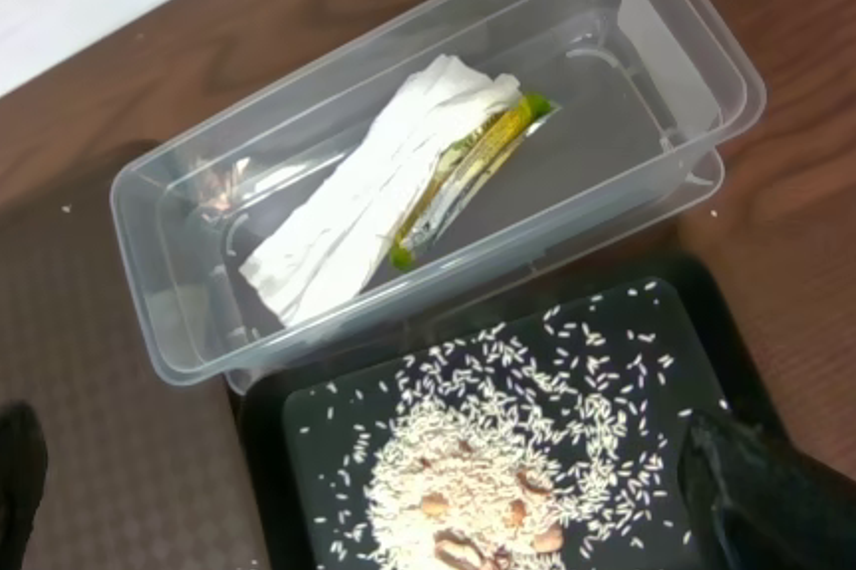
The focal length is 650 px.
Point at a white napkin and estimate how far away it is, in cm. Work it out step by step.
Pixel: (308, 269)
Endpoints: (272, 310), (481, 74)
Span in pixels = √((481 − 272)² + (310 − 74)²) = 315 px
Real span ≈ 19.5 cm
Distance from the camera = focal length × real span ÷ span in pixels = 650 × 19.5 ÷ 315 = 40.2 cm
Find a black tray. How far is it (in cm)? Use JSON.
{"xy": [680, 312], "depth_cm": 35.6}
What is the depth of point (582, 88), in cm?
39.9
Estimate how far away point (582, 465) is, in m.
0.351
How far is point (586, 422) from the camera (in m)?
0.356
